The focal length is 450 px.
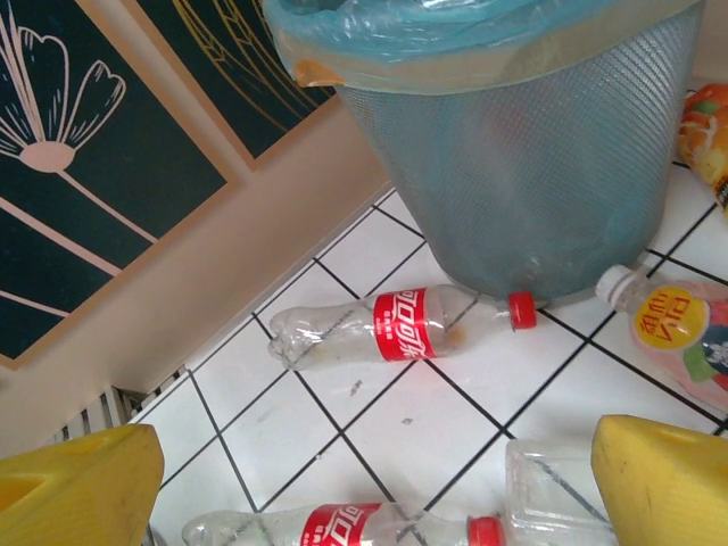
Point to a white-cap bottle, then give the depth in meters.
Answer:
(671,336), 0.283 meters

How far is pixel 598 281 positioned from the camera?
0.339 meters

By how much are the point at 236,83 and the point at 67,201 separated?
8.41 inches

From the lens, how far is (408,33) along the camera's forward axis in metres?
0.193

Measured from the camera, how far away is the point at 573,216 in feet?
0.983

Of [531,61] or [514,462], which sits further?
[514,462]

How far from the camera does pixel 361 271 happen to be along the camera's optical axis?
51.2 centimetres

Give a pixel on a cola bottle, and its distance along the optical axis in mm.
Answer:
(398,324), 375 mm

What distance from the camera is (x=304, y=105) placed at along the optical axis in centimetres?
54.5

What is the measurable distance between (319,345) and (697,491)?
376 millimetres

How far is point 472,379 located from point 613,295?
0.129 m

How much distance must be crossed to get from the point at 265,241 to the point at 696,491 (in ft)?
1.878

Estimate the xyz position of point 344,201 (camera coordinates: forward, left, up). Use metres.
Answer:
(0.643, 0.028, 0.108)

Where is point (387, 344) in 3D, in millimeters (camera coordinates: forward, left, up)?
(382, -20, -56)

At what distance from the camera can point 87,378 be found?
0.552m

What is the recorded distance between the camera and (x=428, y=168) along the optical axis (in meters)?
0.282

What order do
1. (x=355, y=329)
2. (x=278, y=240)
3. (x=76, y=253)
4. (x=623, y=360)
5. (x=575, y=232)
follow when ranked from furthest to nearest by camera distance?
(x=278, y=240) → (x=76, y=253) → (x=355, y=329) → (x=623, y=360) → (x=575, y=232)

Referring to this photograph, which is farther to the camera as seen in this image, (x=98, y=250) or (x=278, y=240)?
(x=278, y=240)

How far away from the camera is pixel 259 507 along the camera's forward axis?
0.392 m
